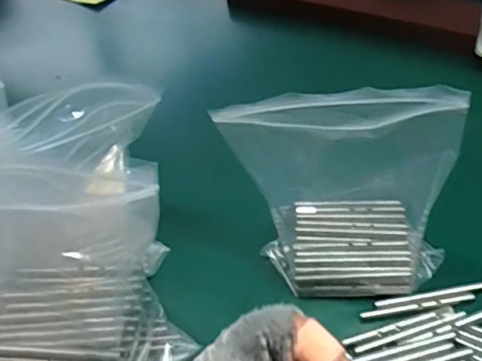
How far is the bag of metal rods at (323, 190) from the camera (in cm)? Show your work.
Edges: (209, 112), (468, 112)
Physical size ≈ 16.9 cm
Size in the image = 468 - 209 = 259 px
Focal length ≈ 540 px
Distance = focal length * physical size / size in the image = 540 * 16.9 / 259 = 35.2 cm
